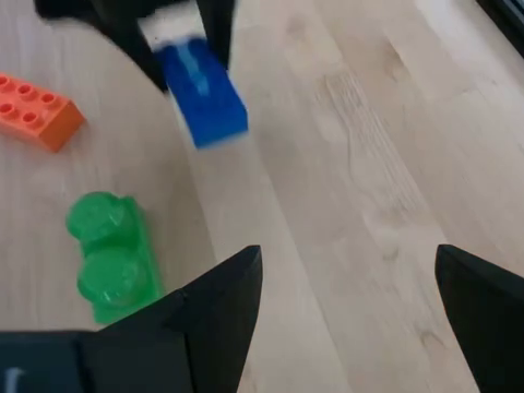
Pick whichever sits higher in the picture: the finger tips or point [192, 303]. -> the finger tips
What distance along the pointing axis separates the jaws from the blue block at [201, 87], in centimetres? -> about 10.9 cm
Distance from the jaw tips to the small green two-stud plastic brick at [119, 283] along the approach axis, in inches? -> about 1.5 in
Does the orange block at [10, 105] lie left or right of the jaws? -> left
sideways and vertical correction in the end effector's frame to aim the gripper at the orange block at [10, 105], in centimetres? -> left: 19.0 cm / up: 3.5 cm
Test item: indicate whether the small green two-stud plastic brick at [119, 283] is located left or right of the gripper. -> left
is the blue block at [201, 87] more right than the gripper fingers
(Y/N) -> N
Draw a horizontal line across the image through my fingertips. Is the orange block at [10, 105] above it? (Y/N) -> Y
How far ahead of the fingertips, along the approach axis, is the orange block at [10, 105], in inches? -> about 4.6 in
